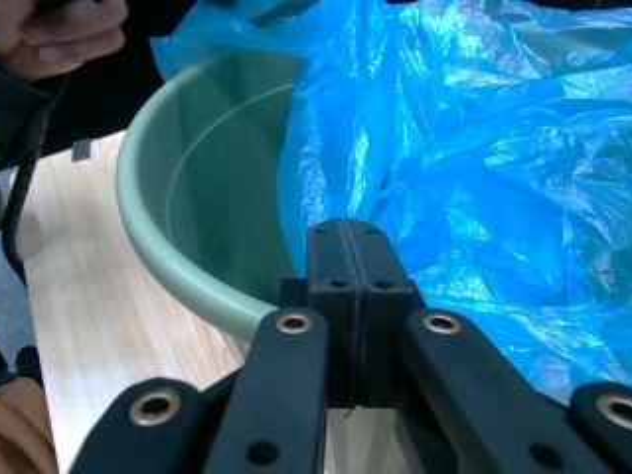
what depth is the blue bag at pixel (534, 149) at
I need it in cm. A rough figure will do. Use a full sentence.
In camera coordinates, the blue bag at pixel (534, 149) has a depth of 16cm.
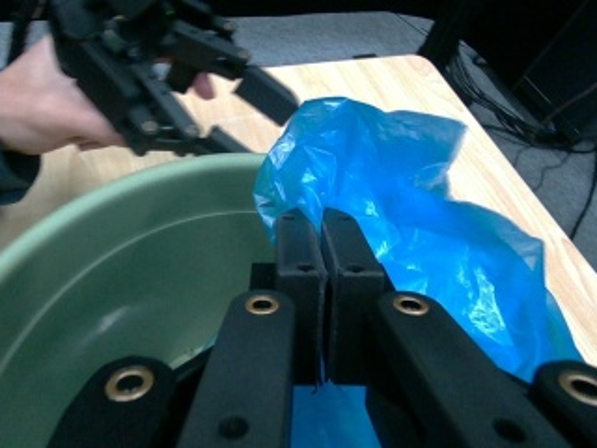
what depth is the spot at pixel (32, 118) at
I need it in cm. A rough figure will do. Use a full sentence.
In camera coordinates, the spot at pixel (32, 118) has a depth of 23cm.
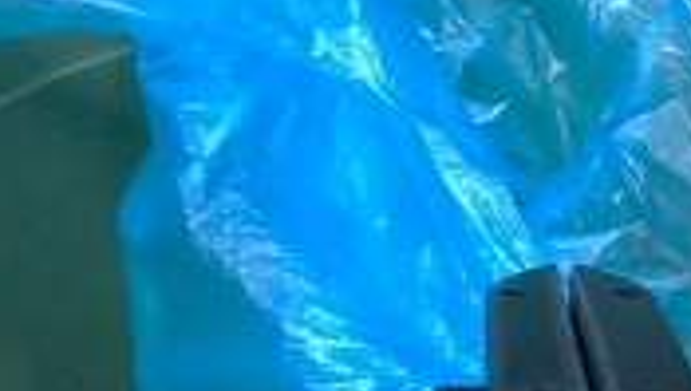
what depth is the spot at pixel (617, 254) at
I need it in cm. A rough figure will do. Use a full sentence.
In camera coordinates, the spot at pixel (617, 254) has a depth of 15cm.
